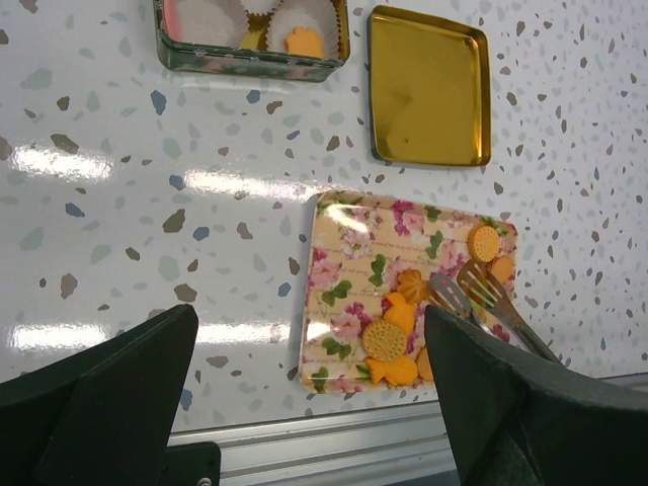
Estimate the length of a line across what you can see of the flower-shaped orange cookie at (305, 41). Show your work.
Actual size ≈ 3.7 cm
Edges: (286, 39), (322, 44)
Size in pixels = √((322 − 286)² + (44 − 39)²) = 36 px
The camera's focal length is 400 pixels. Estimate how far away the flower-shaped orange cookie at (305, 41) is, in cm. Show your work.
Distance from the camera = focal length × actual size / size in pixels = 400 × 3.7 / 36 = 41.1 cm
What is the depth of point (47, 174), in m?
0.321
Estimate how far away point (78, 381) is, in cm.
7.8
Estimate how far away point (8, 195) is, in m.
0.310
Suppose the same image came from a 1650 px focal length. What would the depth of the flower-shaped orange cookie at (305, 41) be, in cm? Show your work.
Distance from the camera = focal length × actual size / size in pixels = 1650 × 3.7 / 36 = 169.6 cm
